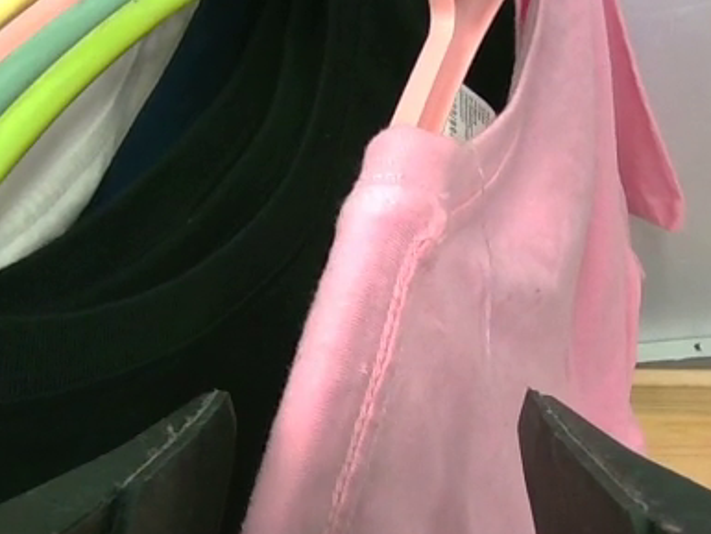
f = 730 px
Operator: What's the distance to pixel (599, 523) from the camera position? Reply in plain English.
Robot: The distance between the lens and pixel (599, 523) is 93 millimetres.
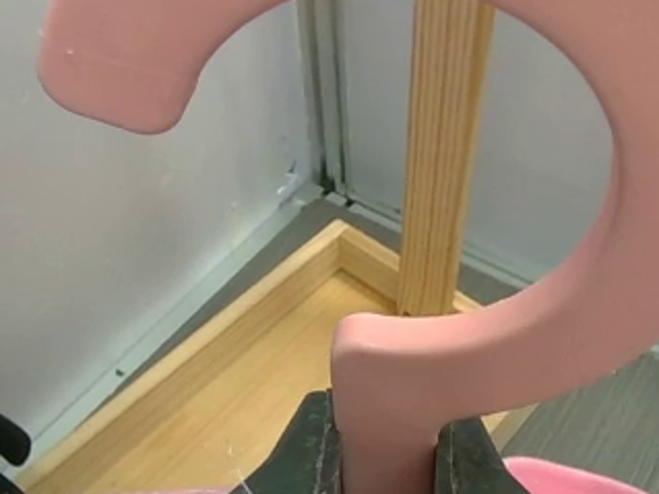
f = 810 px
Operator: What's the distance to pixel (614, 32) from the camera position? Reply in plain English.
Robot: The distance between the lens and pixel (614, 32) is 73 millimetres.
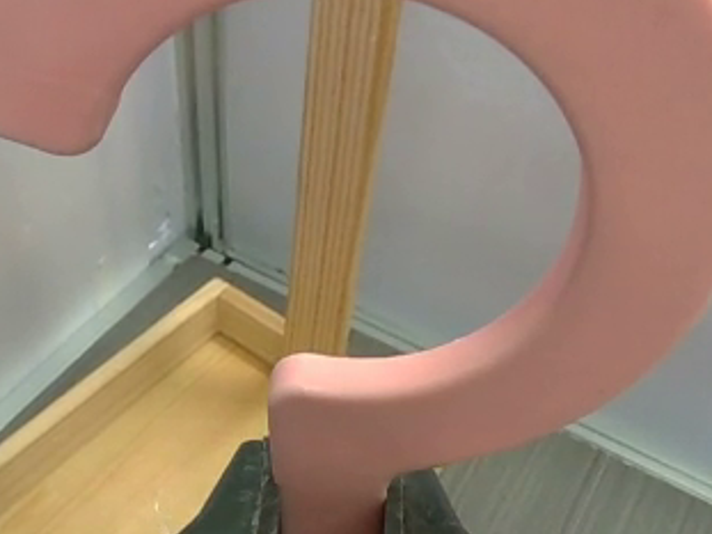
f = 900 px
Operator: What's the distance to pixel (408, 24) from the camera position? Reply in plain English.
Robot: The distance between the lens and pixel (408, 24) is 667 millimetres.
